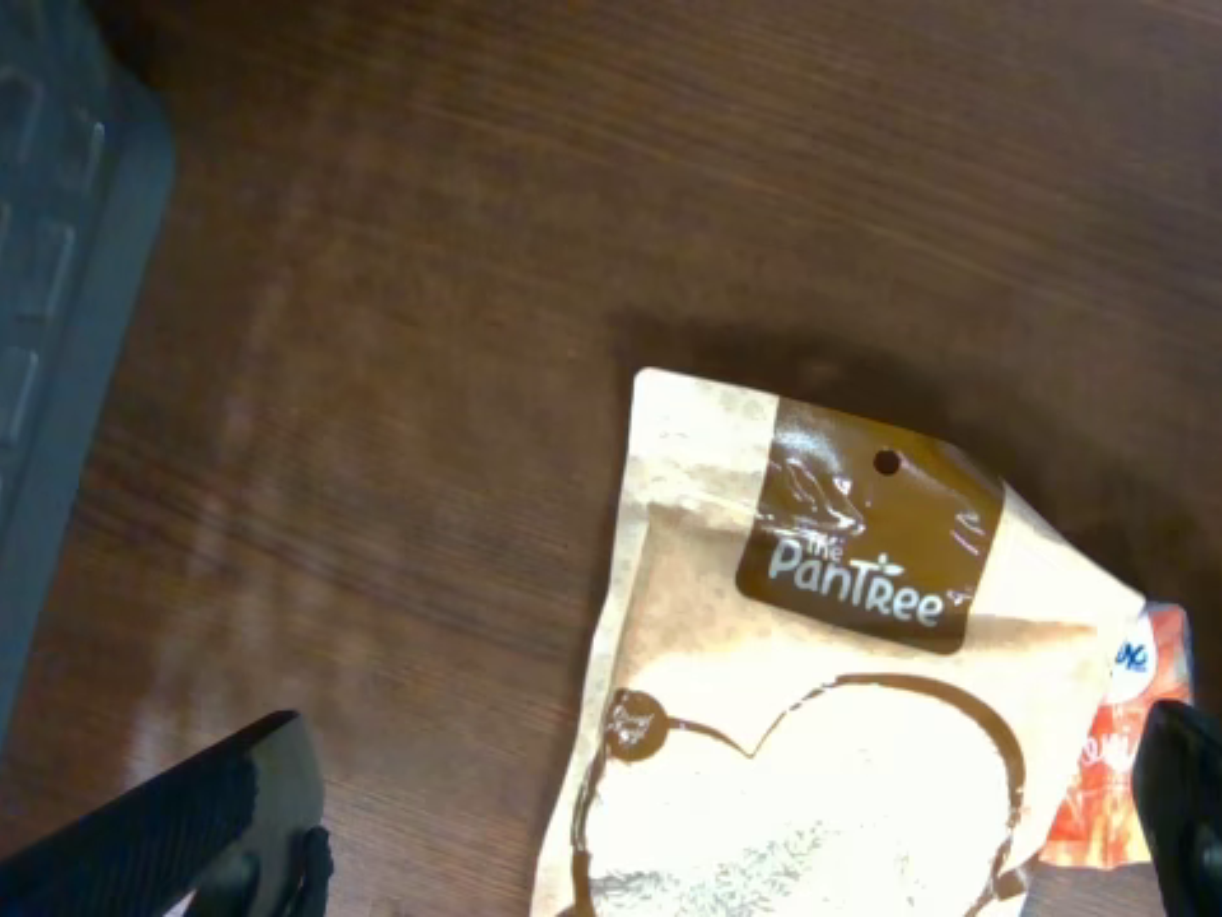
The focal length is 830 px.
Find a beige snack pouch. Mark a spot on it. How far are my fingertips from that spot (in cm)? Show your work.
Where the fingertips would meet: at (724, 753), depth: about 9.5 cm
Beige snack pouch: at (859, 635), depth: about 24.5 cm
Ahead = object depth - fingertip depth = 24.5 - 9.5 = 15.0 cm
Right of the fingertips: about 3.8 cm
Down from the fingertips: about 1.8 cm
Total distance = sqrt(ahead^2 + right^2 + down^2) = sqrt(15.0^2 + 3.8^2 + 1.8^2) = 15.6 cm
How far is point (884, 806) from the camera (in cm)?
25.0
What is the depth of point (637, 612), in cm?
26.1
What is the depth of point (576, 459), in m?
0.274
